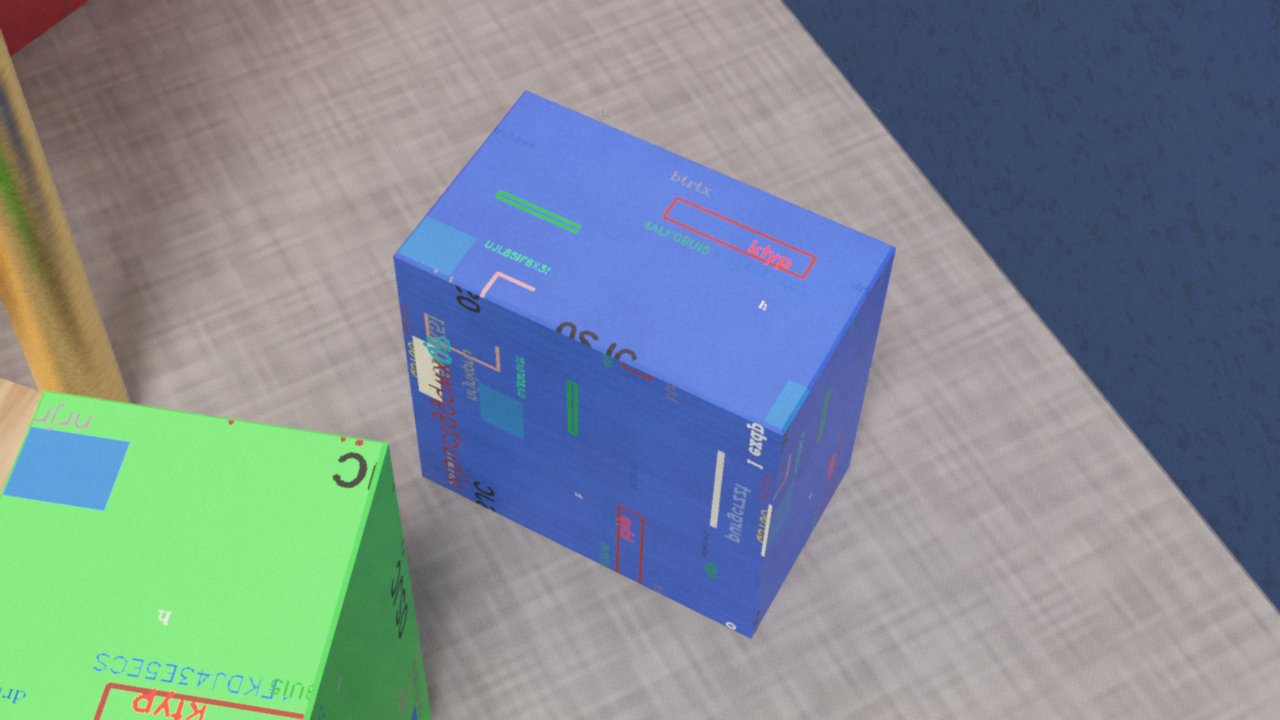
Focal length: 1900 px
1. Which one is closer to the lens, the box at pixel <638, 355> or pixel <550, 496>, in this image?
the box at pixel <638, 355>
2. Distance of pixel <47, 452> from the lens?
33.2 centimetres
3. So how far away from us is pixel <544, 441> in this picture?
42.7 centimetres
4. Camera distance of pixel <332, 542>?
32.3 centimetres
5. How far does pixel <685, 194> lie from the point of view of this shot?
41.1 centimetres
